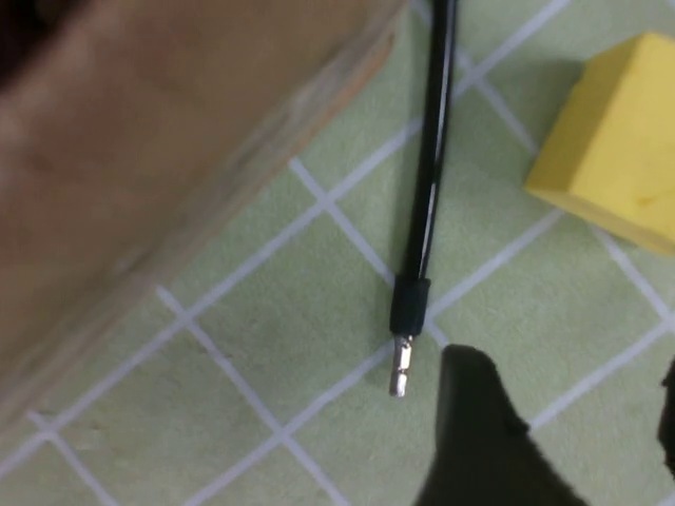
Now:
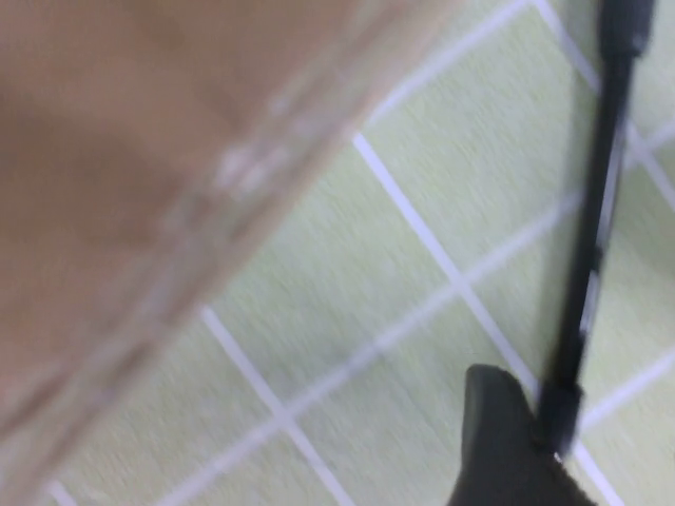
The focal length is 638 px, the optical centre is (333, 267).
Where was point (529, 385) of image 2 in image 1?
[392, 284]
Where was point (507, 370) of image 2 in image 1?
[371, 272]
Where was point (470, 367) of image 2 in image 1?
on the gripper
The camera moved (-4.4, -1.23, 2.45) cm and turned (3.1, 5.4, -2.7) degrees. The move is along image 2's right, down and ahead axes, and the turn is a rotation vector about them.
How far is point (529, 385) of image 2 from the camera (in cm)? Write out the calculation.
Same point in image 1: (392, 284)
Lens distortion: small
Without the rotation = (392, 284) rotated by (-3.1, -5.4, 2.7) degrees = (330, 320)
Disparity in x = 330 - 529 = -199 px
Pixels from centre = 330 - 333 = -3 px
Depth = (focal length × move right - pixels from centre × move ahead) / disparity = (638 × (-4.4) - (-3) × 2.45) / (-199) = (-2807.2 - (-7.35)) / (-199) = -2799.85 / (-199) = 14.1 cm
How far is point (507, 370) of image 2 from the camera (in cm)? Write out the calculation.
Same point in image 1: (371, 272)
Lens distortion: small
Without the rotation = (371, 272) rotated by (-3.1, -5.4, 2.7) degrees = (310, 307)
Disparity in x = 310 - 507 = -197 px
Pixels from centre = 310 - 333 = -23 px
Depth = (focal length × move right - pixels from centre × move ahead) / disparity = (638 × (-4.4) - (-23) × 2.45) / (-197) = (-2807.2 - (-56.35)) / (-197) = -2750.85 / (-197) = 14.0 cm
